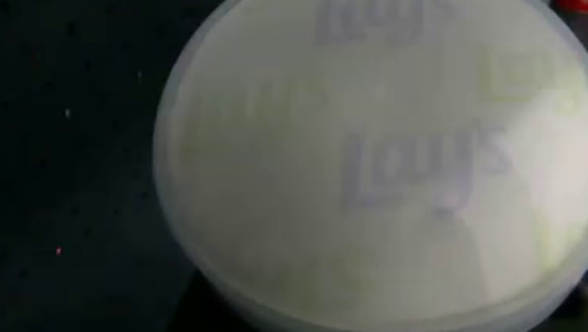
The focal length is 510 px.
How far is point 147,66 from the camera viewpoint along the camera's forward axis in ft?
1.15

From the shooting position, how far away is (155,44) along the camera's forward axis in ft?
1.13

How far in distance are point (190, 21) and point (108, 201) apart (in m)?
0.14

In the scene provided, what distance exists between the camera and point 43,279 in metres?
0.36

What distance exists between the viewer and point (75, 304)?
0.35 m

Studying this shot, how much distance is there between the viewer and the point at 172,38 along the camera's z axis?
1.152 ft

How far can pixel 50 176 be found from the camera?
1.130 ft

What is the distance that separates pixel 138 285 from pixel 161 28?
0.577 feet

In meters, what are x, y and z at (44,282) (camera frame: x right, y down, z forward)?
(-0.173, 0.082, 0.365)

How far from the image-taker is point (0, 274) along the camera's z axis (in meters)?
0.35

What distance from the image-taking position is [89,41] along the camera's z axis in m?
0.31

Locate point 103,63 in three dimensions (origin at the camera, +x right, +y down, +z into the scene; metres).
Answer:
(-0.117, -0.063, 0.327)

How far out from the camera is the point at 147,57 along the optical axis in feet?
1.13

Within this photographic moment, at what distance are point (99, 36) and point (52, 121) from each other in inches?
2.37

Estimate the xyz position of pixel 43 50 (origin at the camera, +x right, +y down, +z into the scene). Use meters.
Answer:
(-0.140, -0.064, 0.297)
